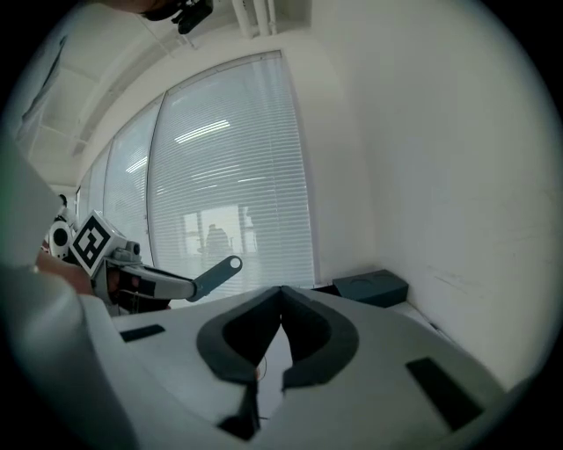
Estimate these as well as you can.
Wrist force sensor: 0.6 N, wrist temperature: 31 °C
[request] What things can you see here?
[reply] I can see black gripper fingers, windows with blinds, a black-and-white square marker, a dark box, white walls and ceiling pipes.
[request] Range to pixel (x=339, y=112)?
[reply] ~541 millimeters
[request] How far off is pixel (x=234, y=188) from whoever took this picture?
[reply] ~643 millimeters
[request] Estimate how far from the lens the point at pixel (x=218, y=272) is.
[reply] ~190 millimeters
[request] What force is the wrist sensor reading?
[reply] The wrist force sensor reads 0.6 N.
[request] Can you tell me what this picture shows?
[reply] It's a wide-angle view from a gripper's camera in a white room, with a large window covered by blinds and another device with a black-and-white square marker on the left.
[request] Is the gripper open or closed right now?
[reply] Nearly closed, tips together
